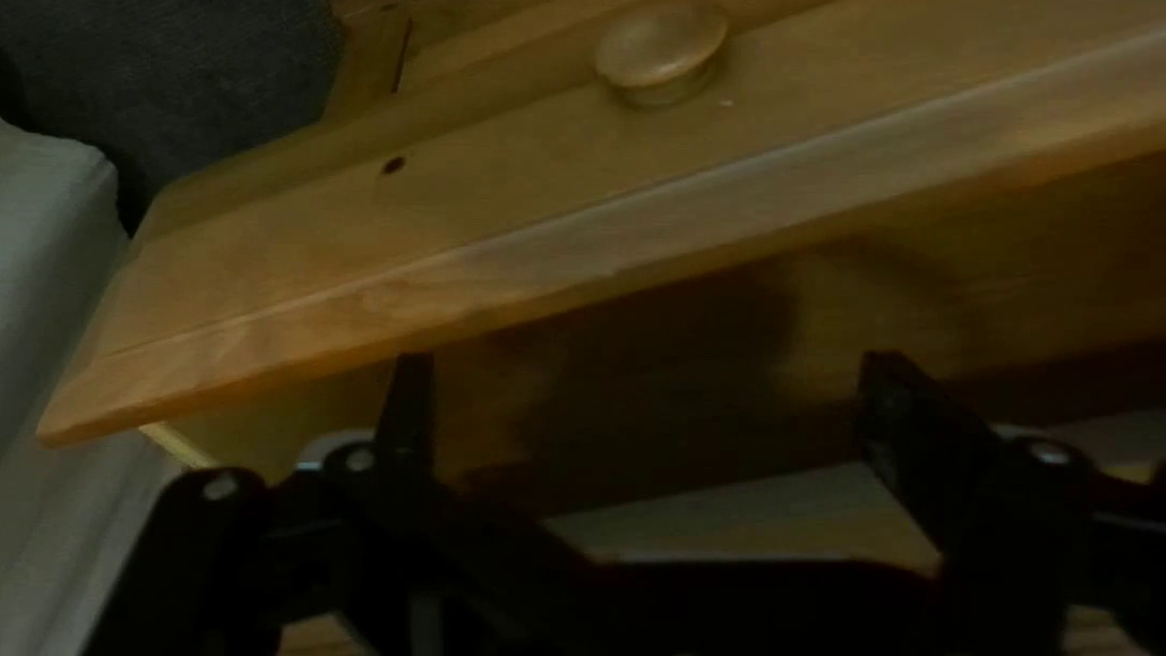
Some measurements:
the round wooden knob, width 4.3 centimetres
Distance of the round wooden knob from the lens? 25.1 centimetres.
